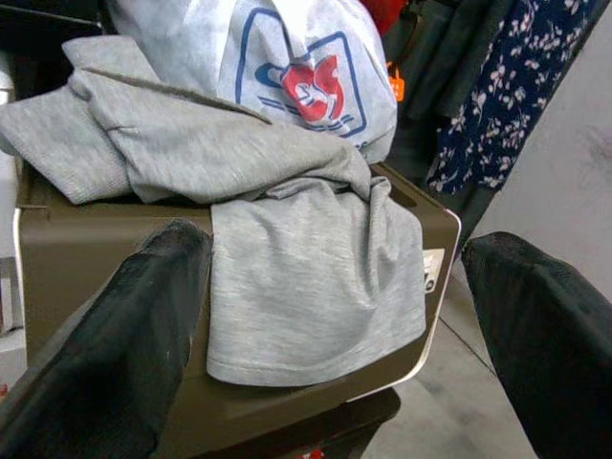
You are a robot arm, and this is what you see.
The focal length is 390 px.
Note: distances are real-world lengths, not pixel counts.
distance from pixel (294,35) to pixel (439,128) ... 68.0 centimetres
pixel (37,118) depth value ... 23.0 centimetres
depth at pixel (237,417) ... 32.3 centimetres
deeper of pixel (294,35) and pixel (323,294) ... pixel (294,35)
nearer to lens (pixel (360,300) / pixel (439,128)) ... pixel (360,300)
estimated depth of pixel (331,212) ... 29.7 centimetres
